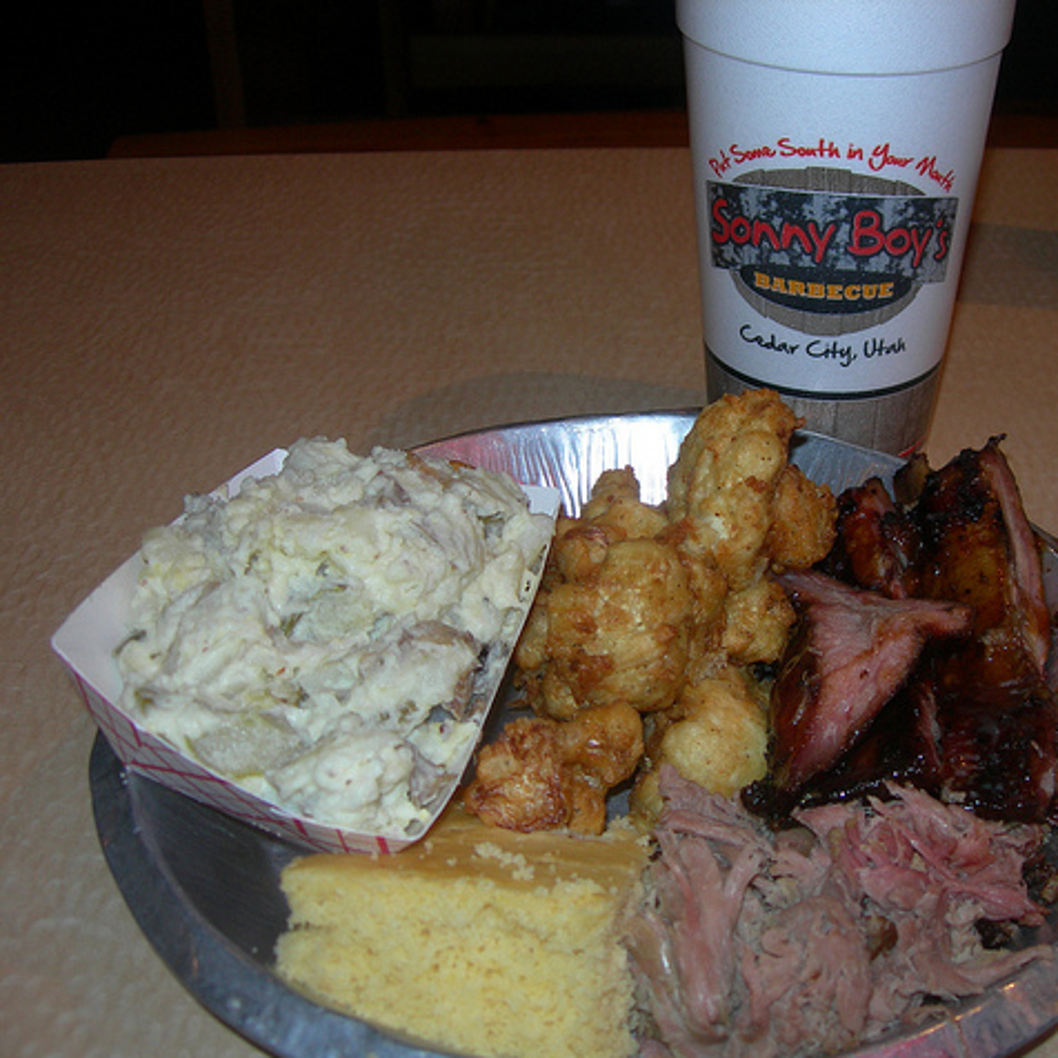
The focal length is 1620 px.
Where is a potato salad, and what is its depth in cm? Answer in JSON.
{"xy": [334, 630], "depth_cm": 36.4}
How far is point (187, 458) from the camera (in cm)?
54.0
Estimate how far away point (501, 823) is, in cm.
36.3
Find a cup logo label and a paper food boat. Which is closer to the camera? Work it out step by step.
Cup logo label: pixel (827, 247), depth ≈ 42.5 cm
Paper food boat: pixel (190, 774), depth ≈ 34.8 cm
Comparison: 34.8 < 42.5
Answer: paper food boat
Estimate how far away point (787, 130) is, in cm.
41.1
